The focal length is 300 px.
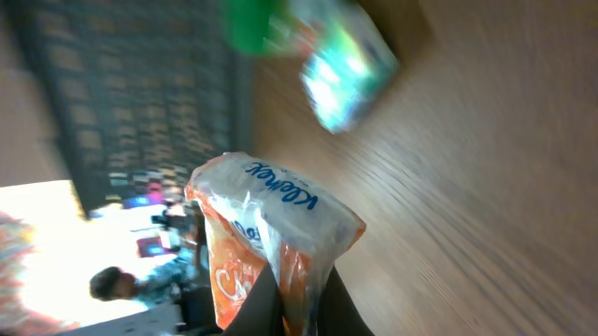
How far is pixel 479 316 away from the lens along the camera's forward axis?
0.559 ft

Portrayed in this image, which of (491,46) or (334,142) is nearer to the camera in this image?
(491,46)

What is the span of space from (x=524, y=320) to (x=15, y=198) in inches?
111.07

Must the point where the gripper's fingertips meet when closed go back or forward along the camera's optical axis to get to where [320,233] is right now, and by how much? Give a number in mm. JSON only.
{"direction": "back", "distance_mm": 21}

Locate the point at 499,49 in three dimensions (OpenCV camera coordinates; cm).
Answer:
(9.3, -5.4, 13.8)

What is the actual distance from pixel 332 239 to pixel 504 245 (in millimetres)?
125

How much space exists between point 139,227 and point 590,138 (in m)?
2.964

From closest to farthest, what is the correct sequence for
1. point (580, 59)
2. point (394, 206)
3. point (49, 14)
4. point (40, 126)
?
point (580, 59), point (394, 206), point (49, 14), point (40, 126)

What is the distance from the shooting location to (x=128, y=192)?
478mm

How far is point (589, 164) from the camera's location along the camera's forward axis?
0.115 meters

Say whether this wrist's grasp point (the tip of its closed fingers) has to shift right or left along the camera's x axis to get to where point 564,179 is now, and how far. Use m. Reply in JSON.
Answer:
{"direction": "right", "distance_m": 0.110}

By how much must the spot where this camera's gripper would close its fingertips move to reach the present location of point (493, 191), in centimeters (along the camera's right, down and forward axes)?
(10.0, -2.2, 5.7)

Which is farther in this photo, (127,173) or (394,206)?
(127,173)

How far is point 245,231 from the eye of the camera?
0.095 metres

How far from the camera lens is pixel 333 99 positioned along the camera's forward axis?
0.737ft

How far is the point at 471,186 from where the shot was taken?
0.532ft

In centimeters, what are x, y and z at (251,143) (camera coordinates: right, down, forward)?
(-7.9, -4.3, 54.3)

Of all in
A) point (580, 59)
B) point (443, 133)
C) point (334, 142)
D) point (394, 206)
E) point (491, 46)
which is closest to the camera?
point (580, 59)

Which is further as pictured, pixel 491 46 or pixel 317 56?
pixel 317 56

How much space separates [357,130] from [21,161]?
2.899 ft

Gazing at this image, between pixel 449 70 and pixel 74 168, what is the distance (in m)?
0.469

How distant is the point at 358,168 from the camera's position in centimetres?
25.6

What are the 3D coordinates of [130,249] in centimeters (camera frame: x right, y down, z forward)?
(-147.4, 73.4, 267.4)

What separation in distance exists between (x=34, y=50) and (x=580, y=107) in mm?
469

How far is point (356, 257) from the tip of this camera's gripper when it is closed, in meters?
0.202

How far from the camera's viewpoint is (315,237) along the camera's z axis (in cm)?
7.3

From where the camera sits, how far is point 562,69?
0.388 ft
